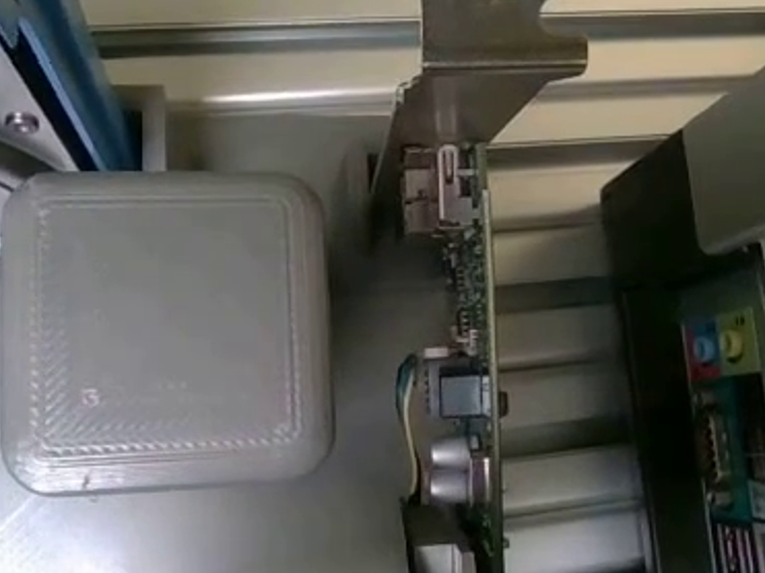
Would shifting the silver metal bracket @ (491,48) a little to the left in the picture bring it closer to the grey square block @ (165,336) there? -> yes
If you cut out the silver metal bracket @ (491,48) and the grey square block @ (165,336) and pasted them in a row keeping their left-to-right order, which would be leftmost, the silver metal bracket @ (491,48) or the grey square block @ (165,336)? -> the grey square block
